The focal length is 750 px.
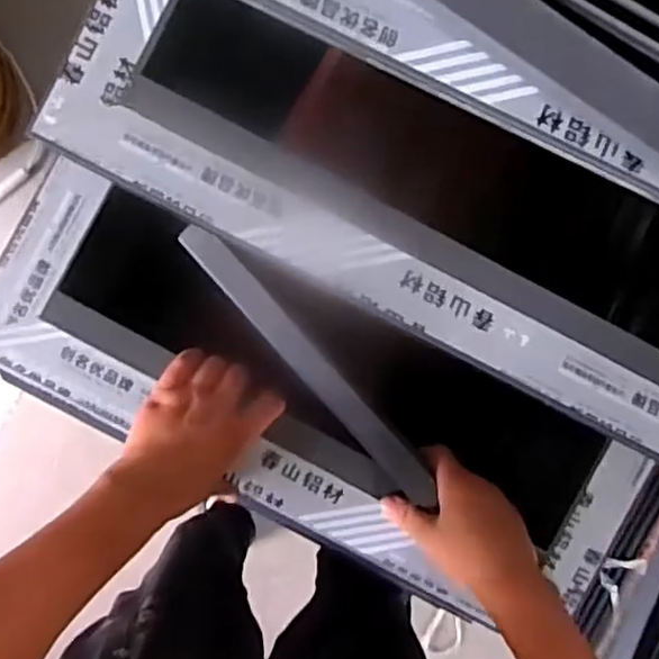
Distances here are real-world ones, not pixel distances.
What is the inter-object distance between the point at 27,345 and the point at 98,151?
169mm

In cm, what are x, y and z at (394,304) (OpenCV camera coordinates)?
(4.5, -1.7, 52.2)

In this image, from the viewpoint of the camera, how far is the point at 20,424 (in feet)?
4.38

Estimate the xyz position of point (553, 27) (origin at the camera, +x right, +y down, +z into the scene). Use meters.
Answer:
(0.129, -0.174, 0.442)

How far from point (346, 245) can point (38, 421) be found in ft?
3.32

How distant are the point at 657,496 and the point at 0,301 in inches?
49.79

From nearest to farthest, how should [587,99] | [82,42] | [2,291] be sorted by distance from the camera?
[587,99] → [82,42] → [2,291]

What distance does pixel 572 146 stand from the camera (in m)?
0.46

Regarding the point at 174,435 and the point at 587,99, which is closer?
the point at 587,99

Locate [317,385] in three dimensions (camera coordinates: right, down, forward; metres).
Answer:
(-0.009, 0.044, 0.586)

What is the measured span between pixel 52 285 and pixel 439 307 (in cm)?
29.9

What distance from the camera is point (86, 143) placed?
1.654ft

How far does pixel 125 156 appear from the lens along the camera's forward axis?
50.6 centimetres

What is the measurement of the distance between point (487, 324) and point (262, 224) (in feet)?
0.56

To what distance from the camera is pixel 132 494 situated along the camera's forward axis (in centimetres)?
50.1

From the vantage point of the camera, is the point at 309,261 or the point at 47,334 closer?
the point at 309,261

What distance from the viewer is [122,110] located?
50.7 cm

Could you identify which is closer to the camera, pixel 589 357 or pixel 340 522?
pixel 589 357

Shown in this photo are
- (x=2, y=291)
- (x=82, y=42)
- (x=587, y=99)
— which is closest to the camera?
(x=587, y=99)

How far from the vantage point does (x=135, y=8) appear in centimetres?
50.6

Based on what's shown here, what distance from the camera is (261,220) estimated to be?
51.7 cm

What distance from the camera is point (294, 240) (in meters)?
0.52

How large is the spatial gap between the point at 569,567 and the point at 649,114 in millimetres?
367
